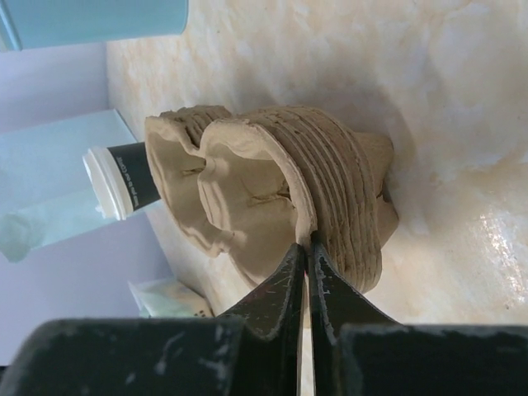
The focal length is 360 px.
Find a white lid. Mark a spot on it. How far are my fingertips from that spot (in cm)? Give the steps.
Where the fingertips would meet: pixel (308, 249), depth ≈ 14.9 cm
White lid: pixel (100, 164), depth ≈ 38.7 cm
Ahead = object depth - fingertip depth = 38.7 - 14.9 = 23.8 cm
Right of the fingertips ≈ -23.4 cm
Down from the fingertips ≈ -6.0 cm
Straight-line distance = √(ahead² + right² + down²) = √(23.8² + (-23.4)² + (-6.0)²) = 33.9 cm
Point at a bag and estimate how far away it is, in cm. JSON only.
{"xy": [32, 195], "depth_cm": 58.9}
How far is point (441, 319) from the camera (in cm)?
21.1
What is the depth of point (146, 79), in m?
0.516
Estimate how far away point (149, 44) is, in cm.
45.3
